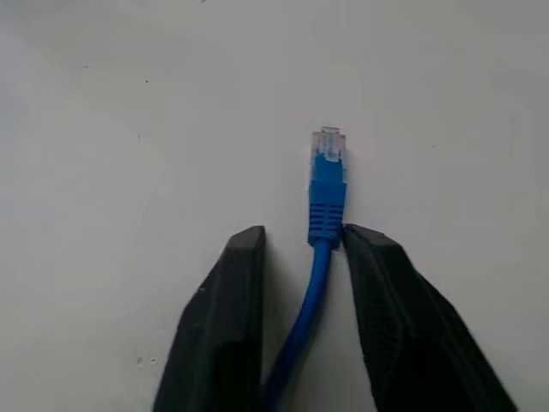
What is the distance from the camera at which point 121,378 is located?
0.294ft

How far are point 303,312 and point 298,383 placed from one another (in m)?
0.017

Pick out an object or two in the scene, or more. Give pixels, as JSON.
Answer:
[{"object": "blue ethernet cable", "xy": [320, 258]}]

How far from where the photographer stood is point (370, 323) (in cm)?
7.5

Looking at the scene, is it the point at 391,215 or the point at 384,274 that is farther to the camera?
the point at 391,215

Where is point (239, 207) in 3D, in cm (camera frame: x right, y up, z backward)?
(-1.0, 0.0, -11.3)

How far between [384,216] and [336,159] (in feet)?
0.083

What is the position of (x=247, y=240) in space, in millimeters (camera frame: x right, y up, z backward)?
(-6, -8, -83)

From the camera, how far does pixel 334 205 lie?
106 mm

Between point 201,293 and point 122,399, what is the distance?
0.145 ft

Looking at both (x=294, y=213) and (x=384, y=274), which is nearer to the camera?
(x=384, y=274)

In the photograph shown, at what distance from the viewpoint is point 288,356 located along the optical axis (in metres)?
0.086

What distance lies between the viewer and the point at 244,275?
2.80 inches

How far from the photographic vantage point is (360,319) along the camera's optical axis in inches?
3.56

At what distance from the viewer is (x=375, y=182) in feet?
0.396

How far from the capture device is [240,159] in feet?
0.403

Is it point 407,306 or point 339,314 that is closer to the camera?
point 407,306
